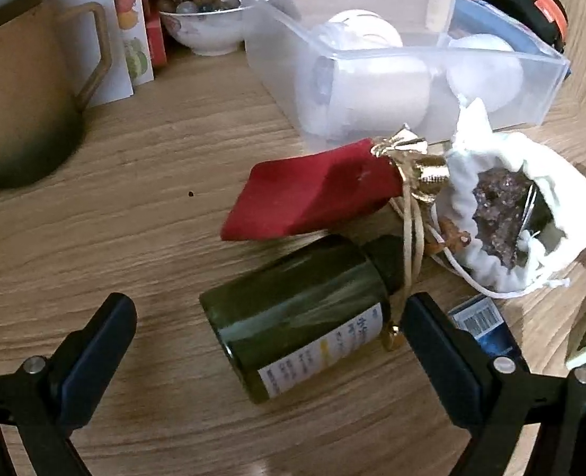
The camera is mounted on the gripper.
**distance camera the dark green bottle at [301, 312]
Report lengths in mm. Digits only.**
90

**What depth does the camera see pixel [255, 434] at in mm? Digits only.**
101

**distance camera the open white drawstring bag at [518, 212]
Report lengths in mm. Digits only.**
116

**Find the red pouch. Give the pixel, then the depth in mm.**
[312, 193], 123 millimeters

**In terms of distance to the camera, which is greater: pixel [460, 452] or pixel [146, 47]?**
pixel [146, 47]

